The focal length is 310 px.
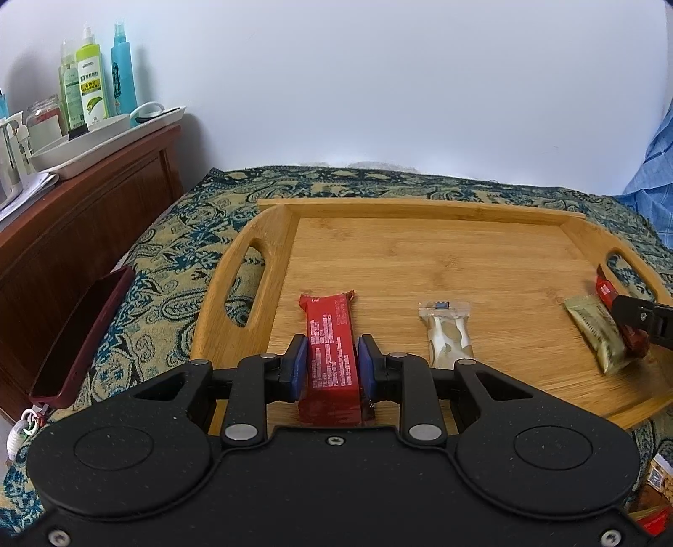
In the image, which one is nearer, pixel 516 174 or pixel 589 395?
pixel 589 395

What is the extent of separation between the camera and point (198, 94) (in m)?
0.469

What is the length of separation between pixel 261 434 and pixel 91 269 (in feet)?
1.154

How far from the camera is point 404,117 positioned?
1.563 feet

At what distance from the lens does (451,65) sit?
0.412 m

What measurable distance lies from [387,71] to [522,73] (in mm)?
244

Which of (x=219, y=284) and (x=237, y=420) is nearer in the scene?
(x=237, y=420)

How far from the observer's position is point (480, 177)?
0.521 m

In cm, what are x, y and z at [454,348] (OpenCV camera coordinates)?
(6.6, 4.6, 16.0)

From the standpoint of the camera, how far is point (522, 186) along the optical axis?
0.453m

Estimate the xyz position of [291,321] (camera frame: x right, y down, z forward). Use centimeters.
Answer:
(-2.8, 3.7, 20.1)

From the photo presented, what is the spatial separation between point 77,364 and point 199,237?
0.189 meters

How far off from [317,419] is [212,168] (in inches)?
19.58

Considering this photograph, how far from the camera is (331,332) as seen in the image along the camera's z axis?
6.79 inches

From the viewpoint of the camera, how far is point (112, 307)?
0.230 meters

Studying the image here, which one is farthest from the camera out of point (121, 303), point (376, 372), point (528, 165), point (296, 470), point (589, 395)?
point (528, 165)

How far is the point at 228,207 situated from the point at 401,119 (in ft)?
1.042

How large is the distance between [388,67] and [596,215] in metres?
0.416

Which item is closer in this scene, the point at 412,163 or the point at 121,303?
the point at 121,303

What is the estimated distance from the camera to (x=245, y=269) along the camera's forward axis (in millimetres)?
261

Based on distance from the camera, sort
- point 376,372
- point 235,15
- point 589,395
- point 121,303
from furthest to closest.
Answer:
point 235,15
point 121,303
point 589,395
point 376,372

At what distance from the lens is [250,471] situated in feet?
0.158

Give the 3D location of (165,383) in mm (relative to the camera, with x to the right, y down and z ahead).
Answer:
(-50, 35, 79)
